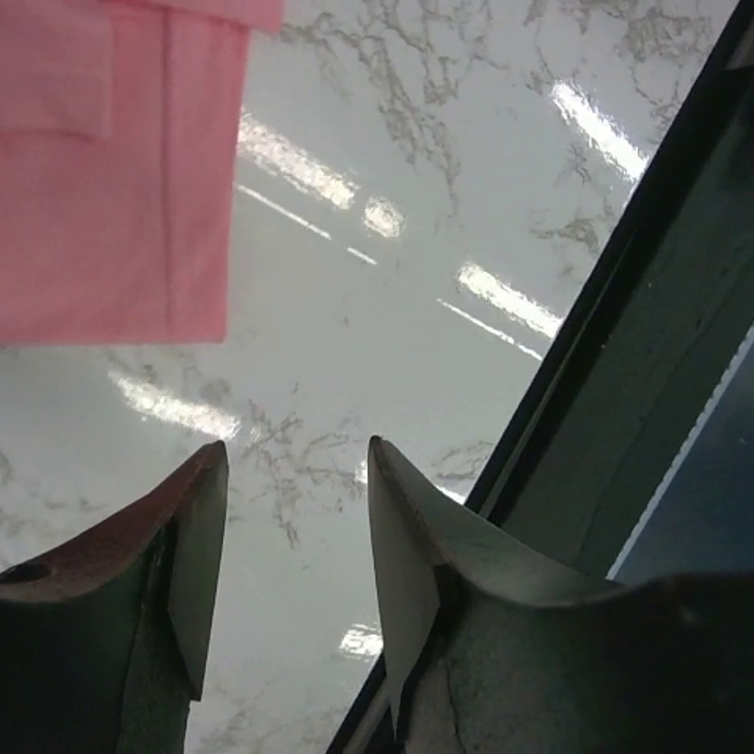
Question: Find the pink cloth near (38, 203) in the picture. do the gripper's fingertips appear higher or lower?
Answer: lower

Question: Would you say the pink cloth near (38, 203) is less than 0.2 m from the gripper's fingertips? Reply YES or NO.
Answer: YES

